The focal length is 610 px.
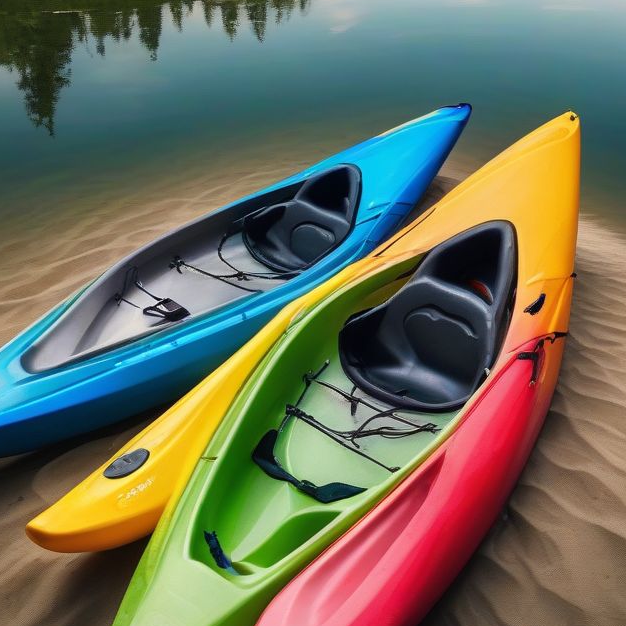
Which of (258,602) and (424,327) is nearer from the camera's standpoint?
(258,602)

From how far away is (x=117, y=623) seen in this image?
2.38 meters

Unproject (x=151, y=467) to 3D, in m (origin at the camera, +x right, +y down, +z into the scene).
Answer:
(-0.85, 0.82, 3.15)

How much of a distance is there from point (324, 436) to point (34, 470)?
188 cm

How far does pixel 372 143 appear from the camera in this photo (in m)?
6.51

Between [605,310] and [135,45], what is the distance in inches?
645

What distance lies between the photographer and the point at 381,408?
3.58 metres

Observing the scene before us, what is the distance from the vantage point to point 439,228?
464cm

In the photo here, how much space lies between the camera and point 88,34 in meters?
18.3

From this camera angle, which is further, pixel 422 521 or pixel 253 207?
pixel 253 207

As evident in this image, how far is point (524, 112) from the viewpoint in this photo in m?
11.8

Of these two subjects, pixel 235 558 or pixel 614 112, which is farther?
pixel 614 112

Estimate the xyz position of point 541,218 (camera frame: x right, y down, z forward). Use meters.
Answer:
(1.62, -0.66, 4.40)

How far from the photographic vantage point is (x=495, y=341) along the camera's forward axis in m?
3.61

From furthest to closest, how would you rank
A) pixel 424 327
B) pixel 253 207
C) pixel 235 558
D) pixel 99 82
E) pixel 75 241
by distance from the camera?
pixel 99 82, pixel 75 241, pixel 253 207, pixel 424 327, pixel 235 558

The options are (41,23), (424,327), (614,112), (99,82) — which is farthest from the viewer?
(41,23)

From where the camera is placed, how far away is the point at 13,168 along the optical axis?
9.83 meters

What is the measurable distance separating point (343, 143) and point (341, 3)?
53.2ft

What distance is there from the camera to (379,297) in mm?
4453

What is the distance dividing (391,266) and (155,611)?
9.14ft

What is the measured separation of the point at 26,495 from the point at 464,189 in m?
3.91

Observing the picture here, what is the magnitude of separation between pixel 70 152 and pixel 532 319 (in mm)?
9035

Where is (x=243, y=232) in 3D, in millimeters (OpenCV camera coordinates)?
(-640, -725, 5721)
